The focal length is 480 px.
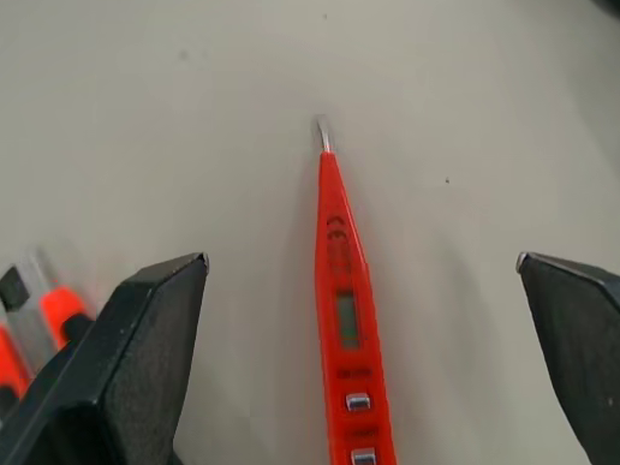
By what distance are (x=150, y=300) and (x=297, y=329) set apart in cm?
6.1

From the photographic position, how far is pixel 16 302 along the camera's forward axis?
0.433ft

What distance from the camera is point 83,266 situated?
0.14 metres

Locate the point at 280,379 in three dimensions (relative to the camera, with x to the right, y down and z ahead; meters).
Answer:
(-0.008, 0.038, 0.123)

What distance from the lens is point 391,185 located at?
0.480 ft

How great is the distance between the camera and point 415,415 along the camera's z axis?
0.12 meters

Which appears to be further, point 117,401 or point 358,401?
point 358,401

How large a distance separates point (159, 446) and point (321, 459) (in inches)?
2.20

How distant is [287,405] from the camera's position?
0.12 m

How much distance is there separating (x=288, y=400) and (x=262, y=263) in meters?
0.04

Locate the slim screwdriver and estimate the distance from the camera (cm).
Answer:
[347,335], 12.3 cm

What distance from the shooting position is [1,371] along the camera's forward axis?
121 mm

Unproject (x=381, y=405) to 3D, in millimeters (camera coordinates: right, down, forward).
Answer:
(18, 43, 116)

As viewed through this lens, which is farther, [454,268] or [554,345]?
[454,268]

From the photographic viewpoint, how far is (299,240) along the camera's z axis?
0.454ft

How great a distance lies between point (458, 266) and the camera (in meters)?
0.14

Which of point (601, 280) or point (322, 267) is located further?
point (322, 267)
